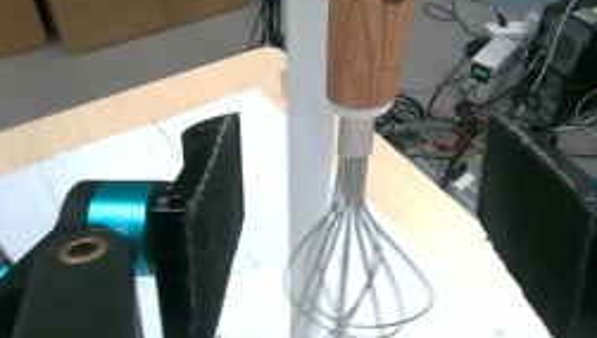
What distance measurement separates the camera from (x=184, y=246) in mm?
71

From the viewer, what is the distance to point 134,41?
6.219 feet

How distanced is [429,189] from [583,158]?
48.81 inches

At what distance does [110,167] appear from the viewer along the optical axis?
0.541 metres

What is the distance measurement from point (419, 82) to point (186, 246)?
183.1cm

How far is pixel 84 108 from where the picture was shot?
2.068ft

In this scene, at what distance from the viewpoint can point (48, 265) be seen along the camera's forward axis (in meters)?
0.063

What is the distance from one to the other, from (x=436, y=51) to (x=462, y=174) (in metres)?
0.737

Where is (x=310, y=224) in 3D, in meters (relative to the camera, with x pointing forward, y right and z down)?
(0.240, 0.006, 0.025)

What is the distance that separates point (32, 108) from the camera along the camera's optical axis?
1.602 metres

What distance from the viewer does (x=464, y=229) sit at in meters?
0.504

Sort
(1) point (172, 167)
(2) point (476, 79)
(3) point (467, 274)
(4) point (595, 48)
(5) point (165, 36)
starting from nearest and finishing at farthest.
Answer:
(3) point (467, 274)
(1) point (172, 167)
(4) point (595, 48)
(2) point (476, 79)
(5) point (165, 36)

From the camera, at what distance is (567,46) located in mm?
1460

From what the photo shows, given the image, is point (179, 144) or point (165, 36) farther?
point (165, 36)

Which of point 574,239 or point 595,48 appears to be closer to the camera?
point 574,239

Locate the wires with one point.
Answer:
(357,232)

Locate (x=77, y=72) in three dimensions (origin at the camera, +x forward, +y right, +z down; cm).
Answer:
(174.5, -74.8, -32.7)

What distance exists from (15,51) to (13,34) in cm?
6.5
